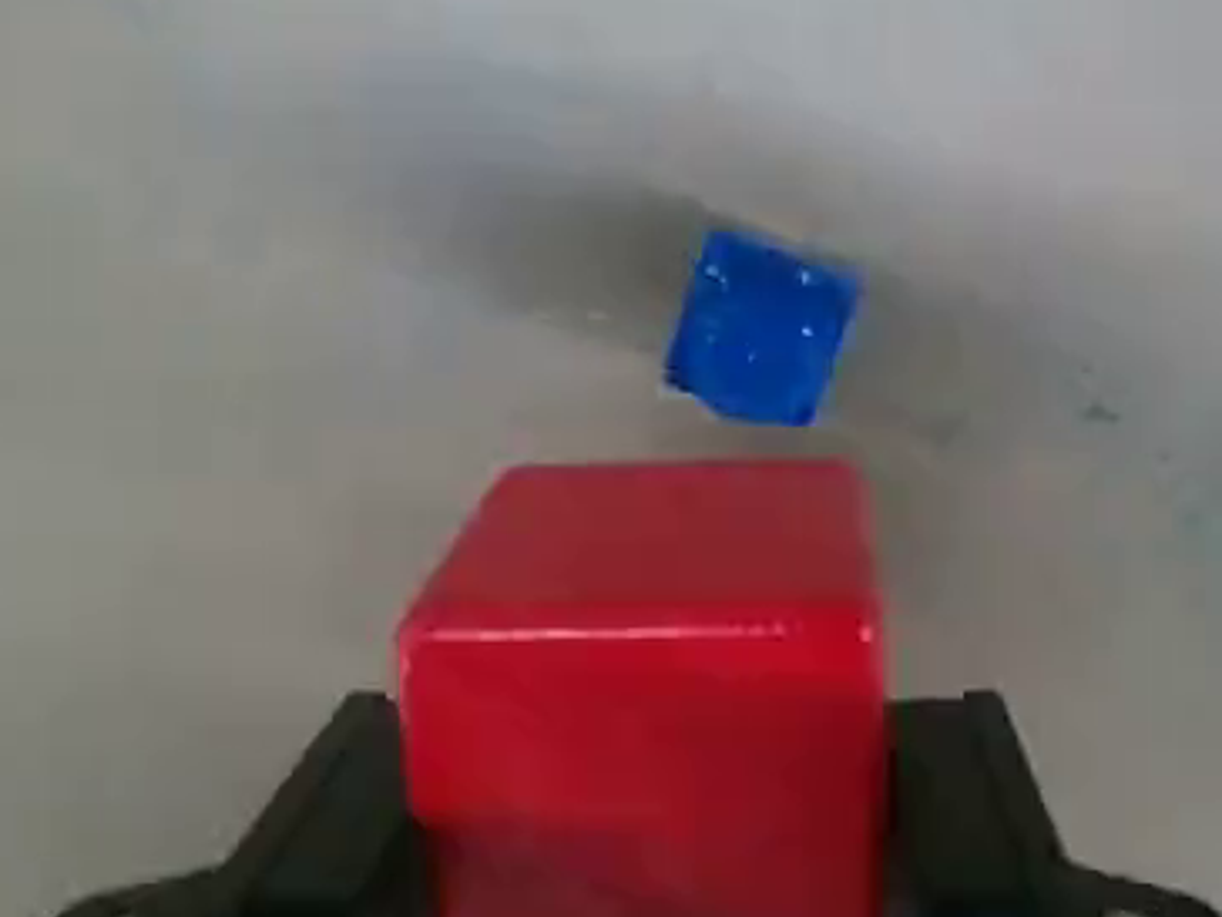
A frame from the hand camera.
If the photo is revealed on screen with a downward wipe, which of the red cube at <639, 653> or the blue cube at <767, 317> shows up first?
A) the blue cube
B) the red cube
A
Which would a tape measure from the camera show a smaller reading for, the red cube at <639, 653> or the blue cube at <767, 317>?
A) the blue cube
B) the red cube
B
